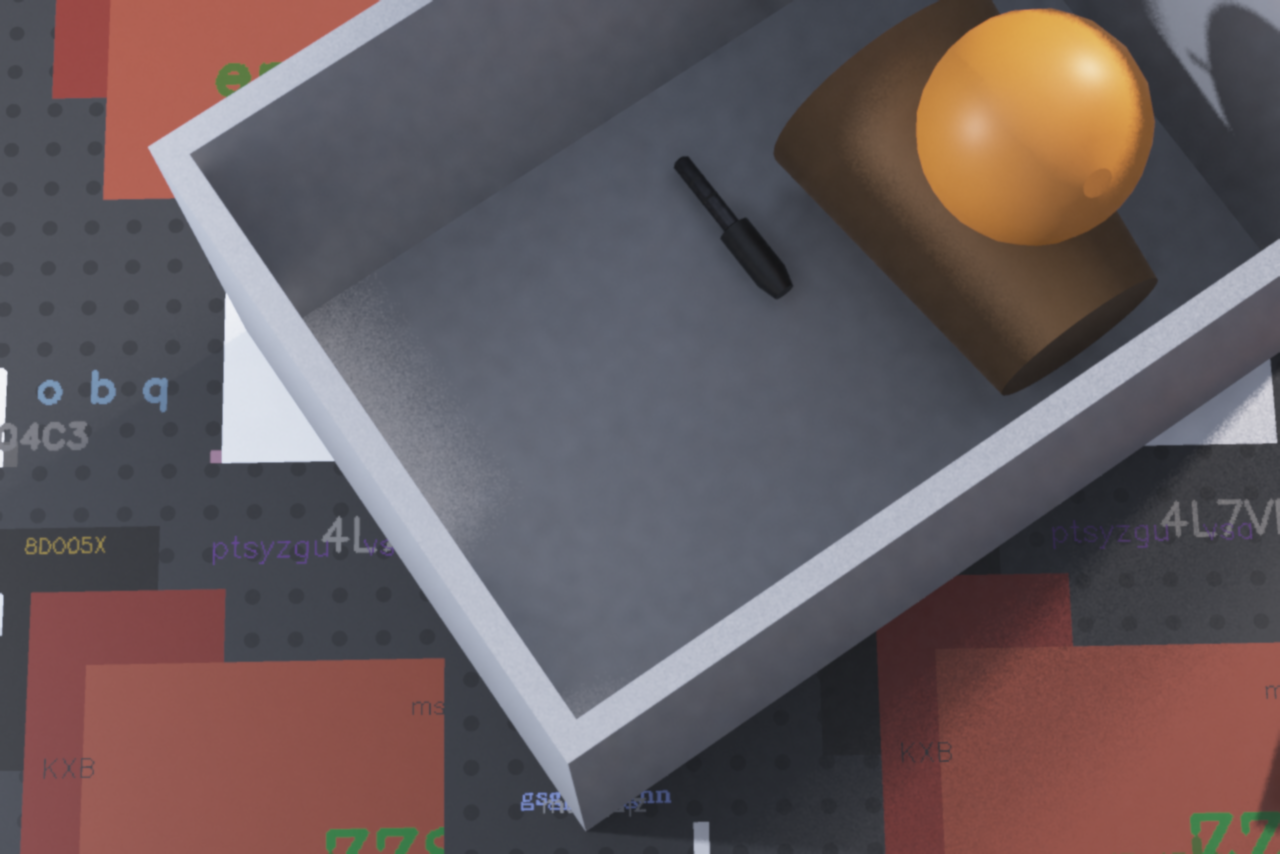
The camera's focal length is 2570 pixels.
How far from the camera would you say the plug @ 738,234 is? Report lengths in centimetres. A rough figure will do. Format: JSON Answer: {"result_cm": 84}
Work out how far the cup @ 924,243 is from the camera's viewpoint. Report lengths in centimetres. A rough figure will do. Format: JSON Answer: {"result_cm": 79}
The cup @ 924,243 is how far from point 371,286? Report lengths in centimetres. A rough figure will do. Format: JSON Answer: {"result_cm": 19}
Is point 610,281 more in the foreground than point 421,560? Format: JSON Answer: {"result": false}
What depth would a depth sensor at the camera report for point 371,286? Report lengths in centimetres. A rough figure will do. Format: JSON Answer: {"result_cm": 85}
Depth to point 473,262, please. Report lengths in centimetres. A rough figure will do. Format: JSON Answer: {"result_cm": 85}
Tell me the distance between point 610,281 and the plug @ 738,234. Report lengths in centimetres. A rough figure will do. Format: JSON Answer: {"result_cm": 5}
